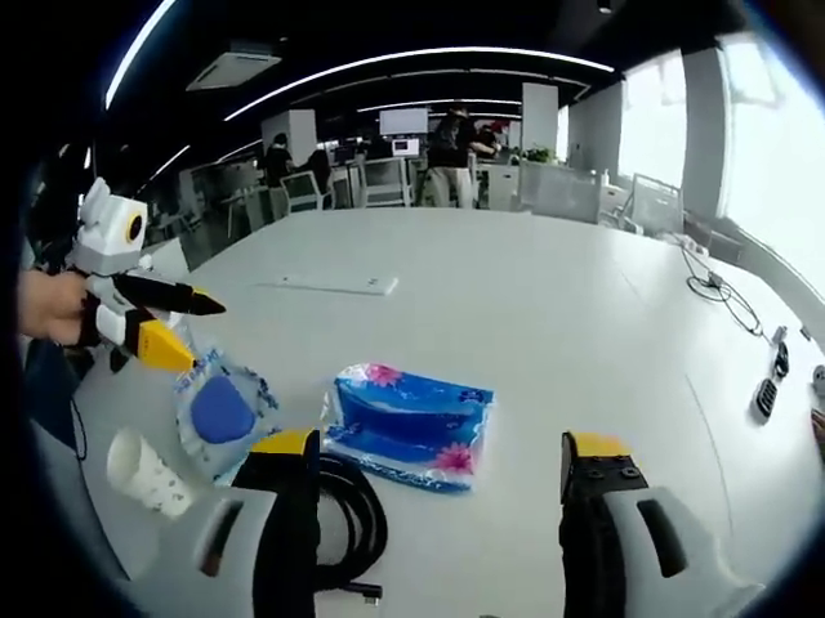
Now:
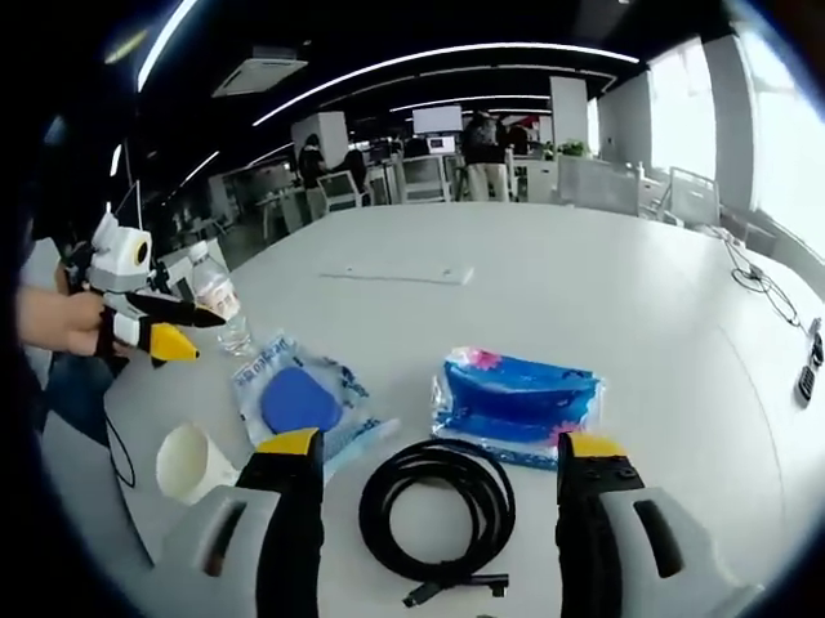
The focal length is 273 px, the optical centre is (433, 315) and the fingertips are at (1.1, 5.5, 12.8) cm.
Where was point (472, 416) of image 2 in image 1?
[363, 432]
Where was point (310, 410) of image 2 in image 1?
[230, 418]
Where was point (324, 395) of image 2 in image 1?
[242, 405]
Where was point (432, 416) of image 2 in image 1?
[324, 430]
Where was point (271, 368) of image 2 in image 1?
[203, 377]
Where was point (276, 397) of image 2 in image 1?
[205, 404]
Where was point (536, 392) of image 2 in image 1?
[421, 413]
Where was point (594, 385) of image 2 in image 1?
[481, 411]
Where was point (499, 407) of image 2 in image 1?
[388, 425]
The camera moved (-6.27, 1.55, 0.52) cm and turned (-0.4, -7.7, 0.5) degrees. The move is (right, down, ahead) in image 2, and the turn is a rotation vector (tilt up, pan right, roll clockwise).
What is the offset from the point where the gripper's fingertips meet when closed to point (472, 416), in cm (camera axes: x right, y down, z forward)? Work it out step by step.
Same point in image 1: (363, 432)
Lens distortion: too large to triangulate
Estimated depth ~ 21.6 cm
Right of the camera ~ 3.3 cm
Down from the camera ~ 8.5 cm
From the fingertips = (right, down, depth) - fingertips = (3.3, 8.5, 21.6) - (1.1, 5.5, 12.8) = (2.2, 3.0, 8.8) cm
If I closed now, would that point be between the fingertips? no
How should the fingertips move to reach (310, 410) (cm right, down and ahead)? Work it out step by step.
Same point in image 1: (230, 418)
Lens distortion: too large to triangulate
Estimated depth ~ 23.1 cm
Right of the camera ~ -11.8 cm
Down from the camera ~ 9.1 cm
From the fingertips = (right, down, depth) - fingertips = (-11.8, 9.1, 23.1) - (1.1, 5.5, 12.8) = (-12.9, 3.6, 10.3) cm
If I closed now, would that point be between the fingertips? no
